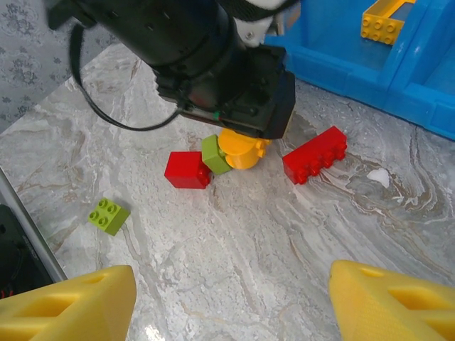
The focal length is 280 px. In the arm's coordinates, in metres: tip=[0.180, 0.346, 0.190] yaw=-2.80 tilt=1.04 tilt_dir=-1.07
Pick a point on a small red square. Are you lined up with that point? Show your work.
Small red square: pixel (187, 172)
Where the gripper would land, going straight down: (285, 320)
Error right in the image ≈ -0.082 m
Error up in the image ≈ 0.140 m
Image right, in the arm's axes = (cos(yaw), sin(yaw)) = (cos(-2.80), sin(-2.80)) = (-0.942, -0.335)
Image up, in the arm's axes = (-sin(yaw), cos(yaw)) = (0.335, -0.942)
Move = error right × image right + error up × image up = -0.082 × (-0.942, -0.335) + 0.140 × (0.335, -0.942) = (0.124, -0.104) m
Goal = tip + move = (0.180, 0.346) + (0.124, -0.104) = (0.304, 0.242) m
Distance to move = √(0.124² + (-0.104)²) = 0.162 m
Lined up (within 0.02 m)? 0.162 ≥ 0.02, so no
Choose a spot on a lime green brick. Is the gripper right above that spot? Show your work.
Lime green brick: pixel (108, 217)
Where the gripper would land, going straight down: (285, 320)
Error right in the image ≈ -0.180 m
Error up in the image ≈ 0.106 m
Image right, in the arm's axes = (cos(yaw), sin(yaw)) = (cos(-2.80), sin(-2.80)) = (-0.942, -0.335)
Image up, in the arm's axes = (-sin(yaw), cos(yaw)) = (0.335, -0.942)
Move = error right × image right + error up × image up = -0.180 × (-0.942, -0.335) + 0.106 × (0.335, -0.942) = (0.205, -0.040) m
Goal = tip + move = (0.180, 0.346) + (0.205, -0.040) = (0.385, 0.306) m
Distance to move = √(0.205² + (-0.040)²) = 0.209 m
Lined up (within 0.02 m)? 0.209 ≥ 0.02, so no
